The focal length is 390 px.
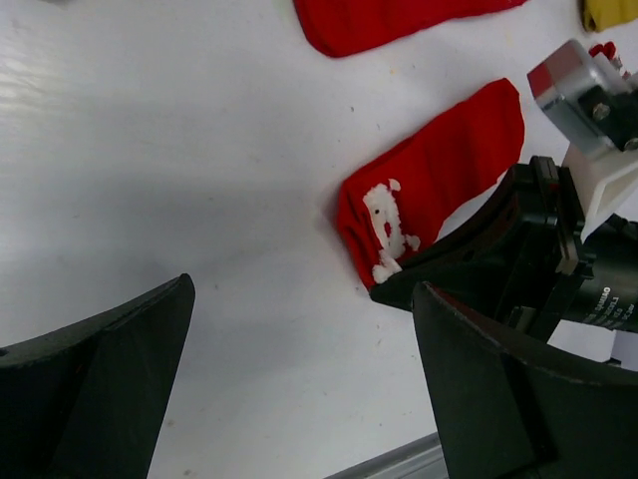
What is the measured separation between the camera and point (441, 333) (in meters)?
0.115

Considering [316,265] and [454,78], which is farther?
[454,78]

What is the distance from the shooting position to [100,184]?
0.184 metres

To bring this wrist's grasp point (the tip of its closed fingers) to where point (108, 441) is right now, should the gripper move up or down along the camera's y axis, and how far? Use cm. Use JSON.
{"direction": "down", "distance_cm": 2.9}

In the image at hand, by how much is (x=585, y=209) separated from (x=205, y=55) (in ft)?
0.647

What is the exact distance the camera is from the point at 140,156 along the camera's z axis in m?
0.192

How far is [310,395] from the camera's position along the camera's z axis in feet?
0.935

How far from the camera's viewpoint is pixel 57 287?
183 millimetres

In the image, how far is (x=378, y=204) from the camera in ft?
0.876

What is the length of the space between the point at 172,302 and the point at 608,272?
0.649ft

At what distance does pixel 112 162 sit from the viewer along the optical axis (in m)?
0.186

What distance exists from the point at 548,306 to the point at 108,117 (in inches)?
9.16

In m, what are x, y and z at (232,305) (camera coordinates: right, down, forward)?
(-0.051, 0.038, 0.236)

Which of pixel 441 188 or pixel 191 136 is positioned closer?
pixel 191 136

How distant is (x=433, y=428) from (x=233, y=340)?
0.824 feet

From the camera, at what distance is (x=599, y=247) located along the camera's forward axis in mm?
189

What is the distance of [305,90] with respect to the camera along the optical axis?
23.5 centimetres

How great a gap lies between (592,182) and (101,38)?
227 millimetres

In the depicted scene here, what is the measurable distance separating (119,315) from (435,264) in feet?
0.590

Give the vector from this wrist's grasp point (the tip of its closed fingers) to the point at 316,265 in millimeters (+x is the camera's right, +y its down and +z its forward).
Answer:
(5, -2, 116)

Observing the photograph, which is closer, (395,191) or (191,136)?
(191,136)

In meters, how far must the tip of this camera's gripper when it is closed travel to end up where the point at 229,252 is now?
0.092

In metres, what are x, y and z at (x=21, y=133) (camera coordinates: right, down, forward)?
(-0.126, -0.046, 0.164)

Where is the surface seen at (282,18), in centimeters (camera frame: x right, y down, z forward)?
(-2.0, -12.6, 21.8)

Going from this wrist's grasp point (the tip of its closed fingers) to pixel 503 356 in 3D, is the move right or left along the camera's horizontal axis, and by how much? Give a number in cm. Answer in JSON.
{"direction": "right", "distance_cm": 4.4}

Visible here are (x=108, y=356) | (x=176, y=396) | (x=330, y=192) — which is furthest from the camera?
(x=330, y=192)

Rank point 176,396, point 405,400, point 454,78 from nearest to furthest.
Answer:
point 176,396 → point 454,78 → point 405,400
